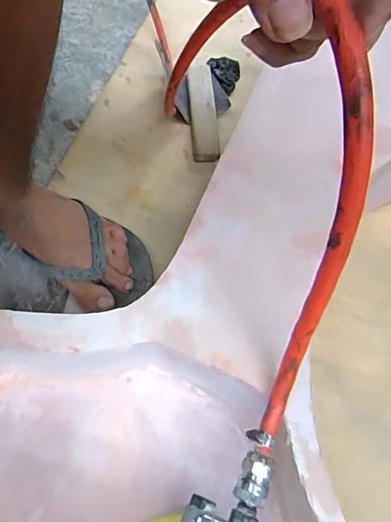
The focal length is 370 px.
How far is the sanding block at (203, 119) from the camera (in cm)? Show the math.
Endpoints: (199, 64), (207, 162)
Actual span ≈ 15.6 cm
Span in the image = √((207 − 199)² + (162 − 64)²) = 98 px
Depth = focal length × actual span ÷ span in the image = 370 × 15.6 ÷ 98 = 58.9 cm
